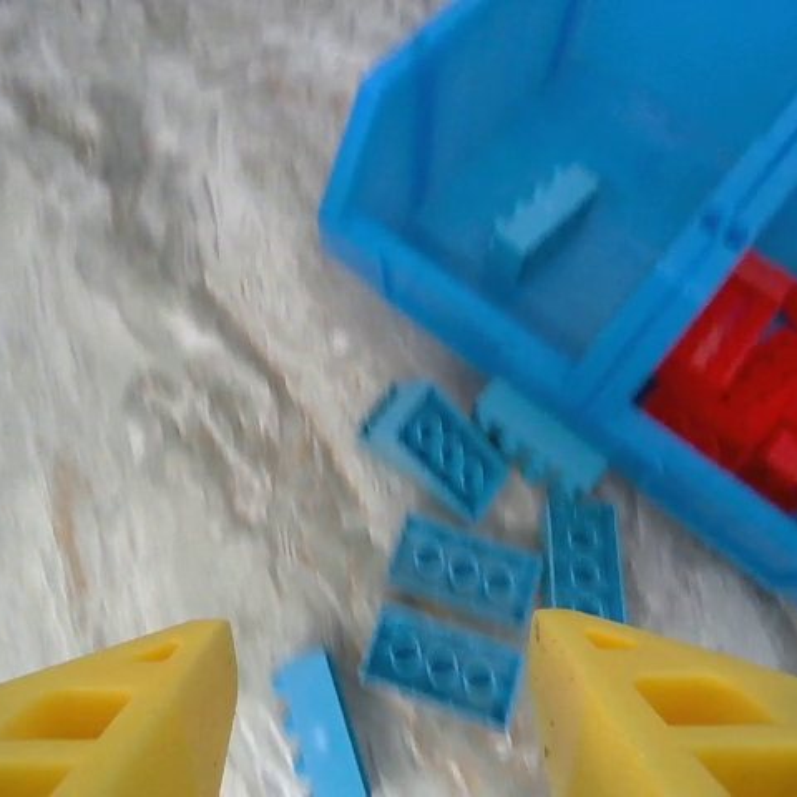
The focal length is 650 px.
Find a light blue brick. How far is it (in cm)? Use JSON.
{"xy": [480, 576], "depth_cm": 28.3}
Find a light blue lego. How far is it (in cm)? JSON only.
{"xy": [444, 664], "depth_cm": 27.0}
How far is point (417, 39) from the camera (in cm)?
27.5
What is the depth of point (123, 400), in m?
0.336
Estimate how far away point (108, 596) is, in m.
0.300
